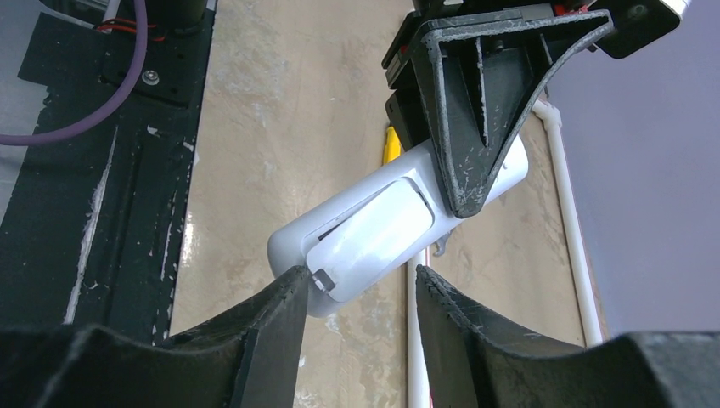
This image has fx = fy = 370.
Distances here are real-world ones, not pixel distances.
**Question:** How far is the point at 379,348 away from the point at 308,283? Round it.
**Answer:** roughly 10 in

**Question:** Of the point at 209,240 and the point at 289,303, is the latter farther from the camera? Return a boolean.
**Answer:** False

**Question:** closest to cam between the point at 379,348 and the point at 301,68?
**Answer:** The point at 379,348 is in front.

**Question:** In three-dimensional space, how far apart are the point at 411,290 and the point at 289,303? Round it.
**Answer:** 12 in or so.

